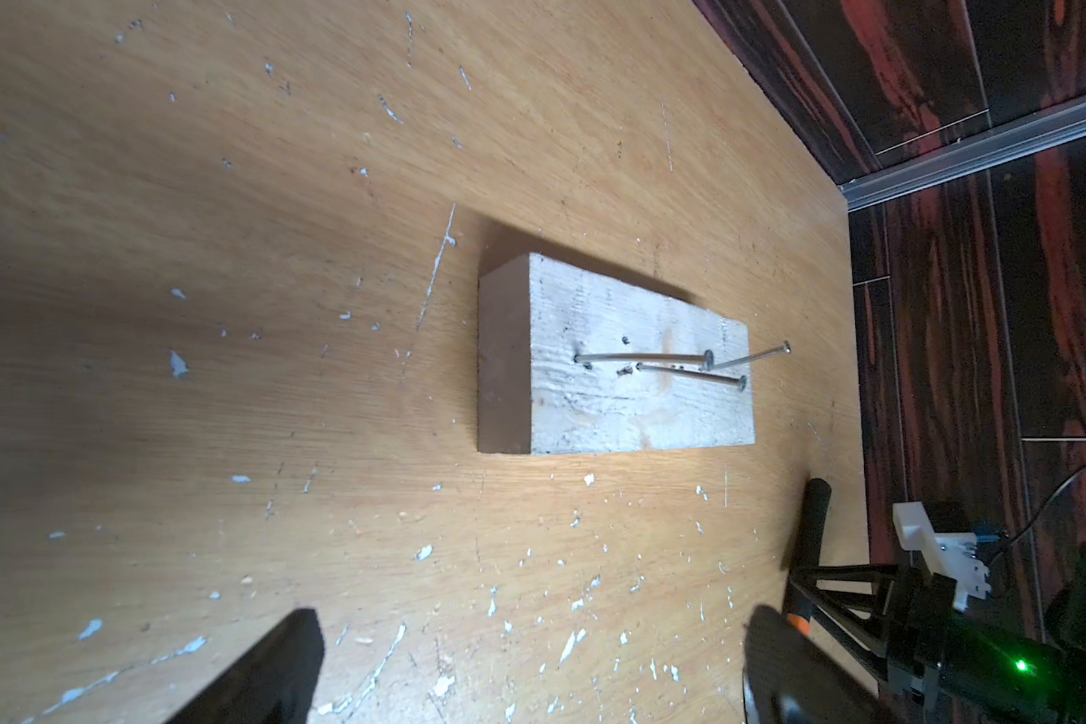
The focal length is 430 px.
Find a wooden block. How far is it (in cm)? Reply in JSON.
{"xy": [553, 311], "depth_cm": 18.4}
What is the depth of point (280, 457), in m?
0.149
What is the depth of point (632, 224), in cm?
29.3
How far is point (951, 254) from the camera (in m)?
0.587
